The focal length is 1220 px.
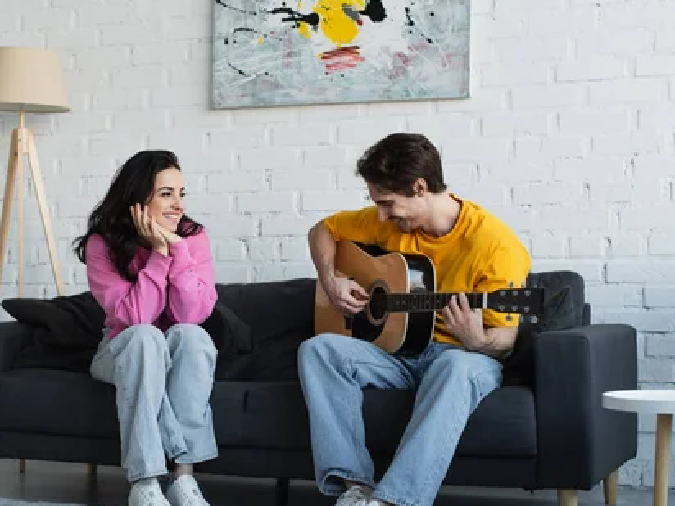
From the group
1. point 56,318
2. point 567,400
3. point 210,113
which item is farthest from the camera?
point 210,113

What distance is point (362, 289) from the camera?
340cm

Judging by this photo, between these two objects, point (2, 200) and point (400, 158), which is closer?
point (400, 158)

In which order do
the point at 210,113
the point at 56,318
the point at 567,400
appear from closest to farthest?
the point at 567,400, the point at 56,318, the point at 210,113

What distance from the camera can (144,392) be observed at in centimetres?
321

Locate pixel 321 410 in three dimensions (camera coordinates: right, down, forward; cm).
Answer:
(-4, 40, 311)

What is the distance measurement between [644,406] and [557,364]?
22.4 inches

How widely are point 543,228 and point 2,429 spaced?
1.86 meters

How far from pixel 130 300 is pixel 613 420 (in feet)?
4.48

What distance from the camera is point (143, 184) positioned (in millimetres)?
3469

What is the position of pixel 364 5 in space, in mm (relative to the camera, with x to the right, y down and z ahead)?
(93, -855, 4254)

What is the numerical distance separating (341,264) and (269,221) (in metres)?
0.95

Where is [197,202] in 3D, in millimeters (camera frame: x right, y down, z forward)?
(-520, -189, 4532)

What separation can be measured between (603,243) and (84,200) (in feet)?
6.48

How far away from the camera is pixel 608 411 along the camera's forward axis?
3.27m

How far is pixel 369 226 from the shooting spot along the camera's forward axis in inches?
137

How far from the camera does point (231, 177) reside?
14.7 feet

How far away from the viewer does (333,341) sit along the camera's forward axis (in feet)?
10.4

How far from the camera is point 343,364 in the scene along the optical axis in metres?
3.15

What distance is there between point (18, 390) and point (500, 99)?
1.84 m

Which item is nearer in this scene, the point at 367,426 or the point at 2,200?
the point at 367,426

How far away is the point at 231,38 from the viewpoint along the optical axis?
445 centimetres

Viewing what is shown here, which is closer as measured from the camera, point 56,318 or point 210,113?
point 56,318
